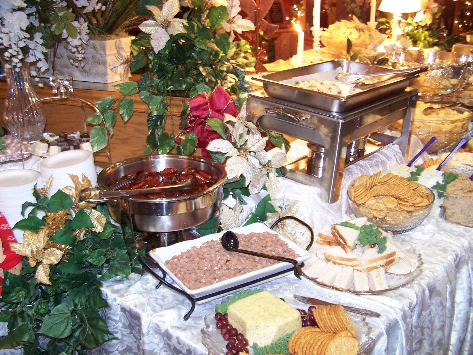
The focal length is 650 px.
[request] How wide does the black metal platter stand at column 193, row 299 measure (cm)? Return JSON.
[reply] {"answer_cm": 40.0}
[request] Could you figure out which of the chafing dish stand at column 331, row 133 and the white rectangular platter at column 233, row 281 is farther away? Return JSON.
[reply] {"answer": "chafing dish stand"}
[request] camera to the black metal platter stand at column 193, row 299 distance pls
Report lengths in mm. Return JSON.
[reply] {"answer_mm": 1524}
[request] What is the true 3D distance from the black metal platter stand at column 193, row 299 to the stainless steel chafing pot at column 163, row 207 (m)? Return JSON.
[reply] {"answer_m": 0.239}
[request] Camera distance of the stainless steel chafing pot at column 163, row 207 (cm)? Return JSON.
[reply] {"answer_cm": 159.5}
